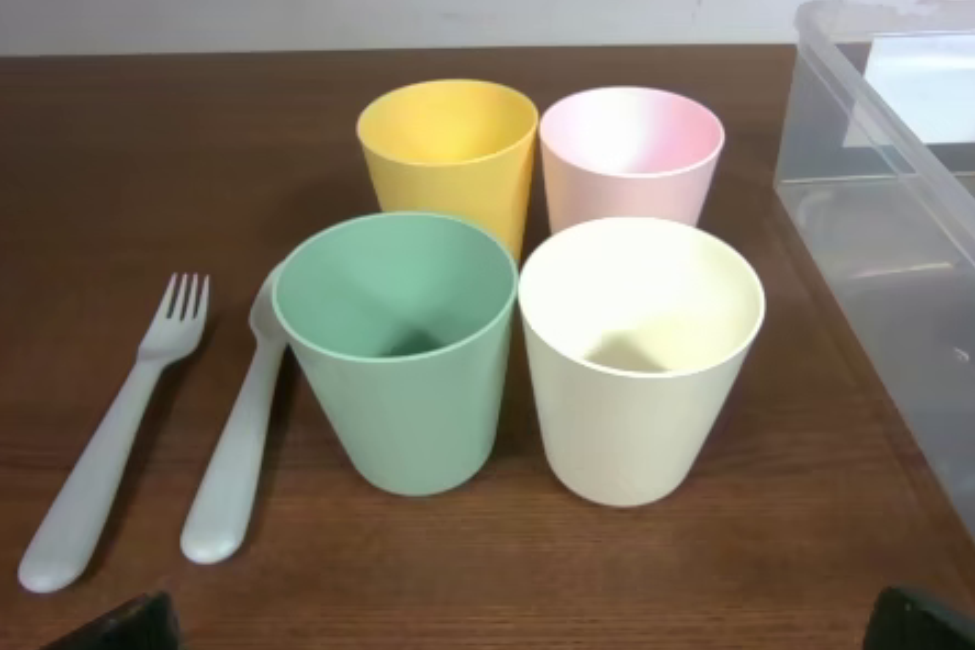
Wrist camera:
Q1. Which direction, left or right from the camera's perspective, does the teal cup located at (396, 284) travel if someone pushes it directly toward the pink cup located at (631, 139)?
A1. right

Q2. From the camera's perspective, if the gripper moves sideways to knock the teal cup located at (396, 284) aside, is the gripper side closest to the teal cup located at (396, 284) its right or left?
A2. left

